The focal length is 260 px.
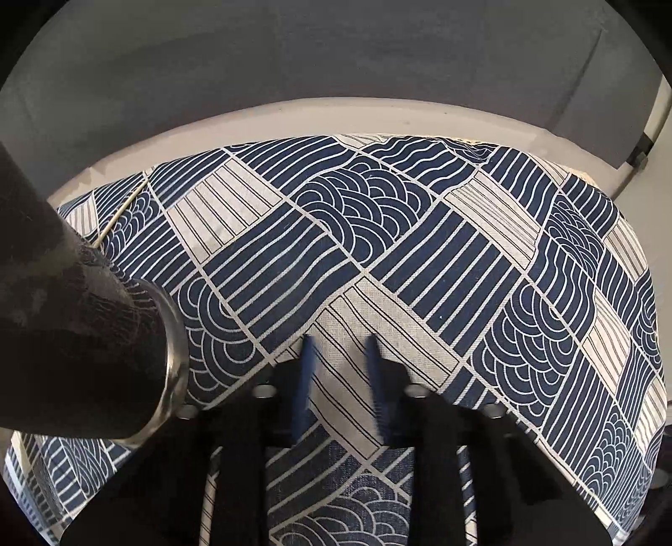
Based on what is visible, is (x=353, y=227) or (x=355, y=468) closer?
(x=355, y=468)

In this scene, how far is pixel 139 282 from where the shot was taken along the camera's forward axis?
0.488 feet

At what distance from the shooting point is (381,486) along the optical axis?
9.8 centimetres

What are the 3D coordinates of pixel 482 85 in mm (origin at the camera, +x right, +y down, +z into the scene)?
(165, -218, 191)

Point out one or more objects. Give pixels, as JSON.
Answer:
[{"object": "dark container", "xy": [76, 336]}]

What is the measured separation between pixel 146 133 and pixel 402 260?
340mm

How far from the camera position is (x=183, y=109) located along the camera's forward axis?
21.1 cm

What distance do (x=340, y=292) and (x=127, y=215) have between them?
0.212 meters

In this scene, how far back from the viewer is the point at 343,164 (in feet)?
0.605

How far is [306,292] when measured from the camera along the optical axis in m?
0.143

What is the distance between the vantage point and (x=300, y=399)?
82mm

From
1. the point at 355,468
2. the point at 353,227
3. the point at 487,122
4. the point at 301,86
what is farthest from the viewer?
the point at 487,122

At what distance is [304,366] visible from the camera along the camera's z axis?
9.9 cm

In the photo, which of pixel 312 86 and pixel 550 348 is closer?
pixel 550 348

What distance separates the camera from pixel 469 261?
0.148 m

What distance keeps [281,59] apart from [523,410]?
1.124ft

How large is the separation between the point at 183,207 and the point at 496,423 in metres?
0.233

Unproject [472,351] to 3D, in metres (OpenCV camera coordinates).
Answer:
(0.077, 0.040, 0.125)
